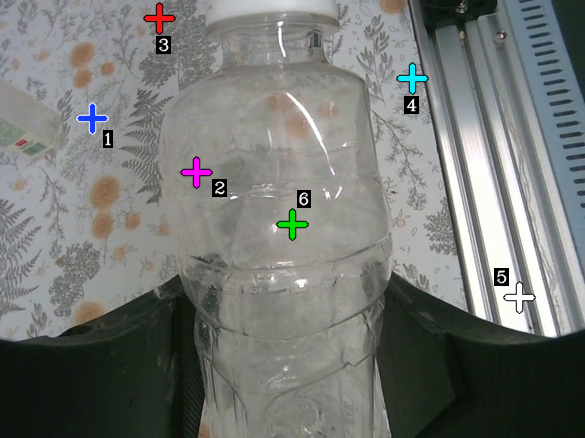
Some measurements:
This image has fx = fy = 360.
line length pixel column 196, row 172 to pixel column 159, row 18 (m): 0.494
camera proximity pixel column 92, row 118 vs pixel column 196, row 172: pixel column 196, row 172
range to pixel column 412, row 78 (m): 0.369
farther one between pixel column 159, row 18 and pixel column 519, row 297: pixel column 159, row 18
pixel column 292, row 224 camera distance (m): 0.074
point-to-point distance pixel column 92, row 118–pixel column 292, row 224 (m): 0.474
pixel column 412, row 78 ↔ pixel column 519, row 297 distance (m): 0.234
